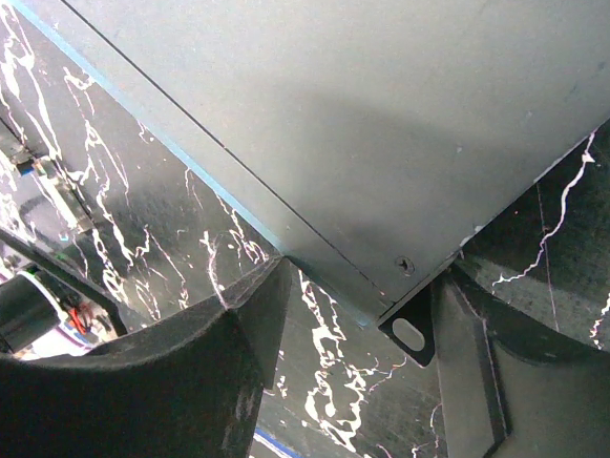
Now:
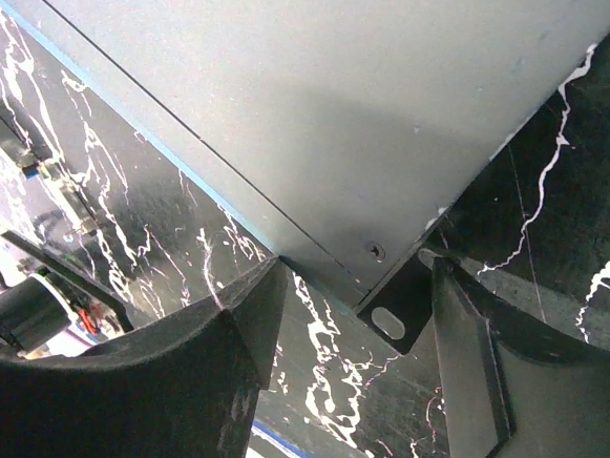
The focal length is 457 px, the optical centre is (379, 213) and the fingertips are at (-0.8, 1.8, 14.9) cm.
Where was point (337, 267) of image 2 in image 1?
[360, 278]
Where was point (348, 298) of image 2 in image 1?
[369, 309]
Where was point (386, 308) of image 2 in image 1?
[407, 319]
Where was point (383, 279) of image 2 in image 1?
[409, 293]
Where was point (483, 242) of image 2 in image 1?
[500, 253]
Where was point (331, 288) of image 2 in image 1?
[349, 297]
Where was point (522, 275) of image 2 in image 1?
[538, 287]
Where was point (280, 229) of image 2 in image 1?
[298, 235]
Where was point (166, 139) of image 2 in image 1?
[180, 139]
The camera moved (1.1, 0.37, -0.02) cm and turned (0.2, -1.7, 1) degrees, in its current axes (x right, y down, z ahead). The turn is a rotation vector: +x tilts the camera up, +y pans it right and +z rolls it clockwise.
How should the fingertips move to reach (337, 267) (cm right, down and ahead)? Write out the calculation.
Same point in image 1: (360, 278)
Lens distortion: small
With the camera's turn undone = (360, 278) rotated by (-0.2, 1.7, -1) degrees = (375, 280)
Parallax in x = 375 - 337 = 38 px
Pixels from centre = 375 - 379 = -4 px
Depth = (focal length * move right - pixels from centre * move ahead) / parallax = (457 * 1.1 - (-4) * (-0.02)) / 38 = (502.7 - 0.08) / 38 = 502.62 / 38 = 13.2 cm
Right of the camera = (x - centre x) * depth / focal length = (337 - 379) * 13.2 / 457 = -1.2 cm
Down from the camera = (y - centre y) * depth / focal length = (267 - 213) * 13.2 / 457 = 1.6 cm
From the fingertips = (right, down, depth) - fingertips = (-1.2, 1.6, 13.2) - (-0.8, 1.8, 14.9) = (-0.4, -0.2, -1.7) cm
Between the fingers? maybe
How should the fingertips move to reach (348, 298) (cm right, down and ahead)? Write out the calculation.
Same point in image 1: (369, 309)
Lens distortion: small
With the camera's turn undone = (369, 309) rotated by (-0.2, 1.7, -1) degrees = (384, 311)
Parallax in x = 384 - 348 = 36 px
Pixels from centre = 384 - 379 = 5 px
Depth = (focal length * move right - pixels from centre * move ahead) / parallax = (457 * 1.1 - 5 * (-0.02)) / 36 = (502.7 - (-0.1)) / 36 = 502.8 / 36 = 14.0 cm
Right of the camera = (x - centre x) * depth / focal length = (348 - 379) * 14.0 / 457 = -0.9 cm
Down from the camera = (y - centre y) * depth / focal length = (298 - 213) * 14.0 / 457 = 2.6 cm
From the fingertips = (right, down, depth) - fingertips = (-0.9, 2.6, 14.0) - (-0.8, 1.8, 14.9) = (-0.1, 0.8, -0.9) cm
Between the fingers? yes
